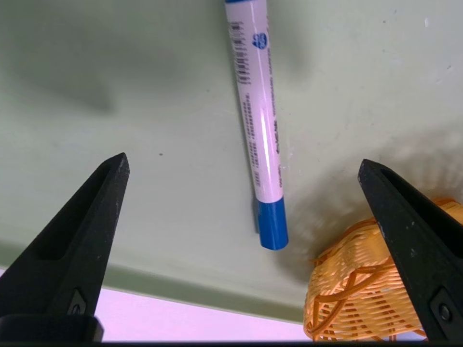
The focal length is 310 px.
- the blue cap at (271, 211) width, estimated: 1.7 centimetres
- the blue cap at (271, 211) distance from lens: 18.1 centimetres
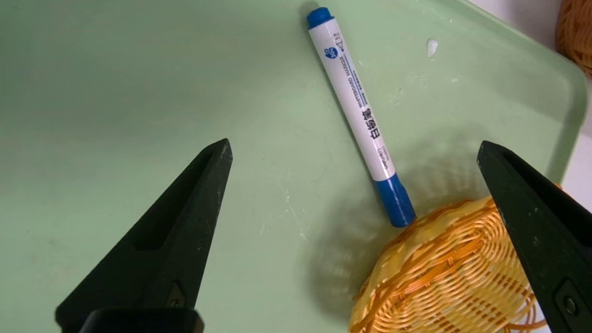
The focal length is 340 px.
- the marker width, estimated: 1.6 centimetres
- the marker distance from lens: 17.9 centimetres
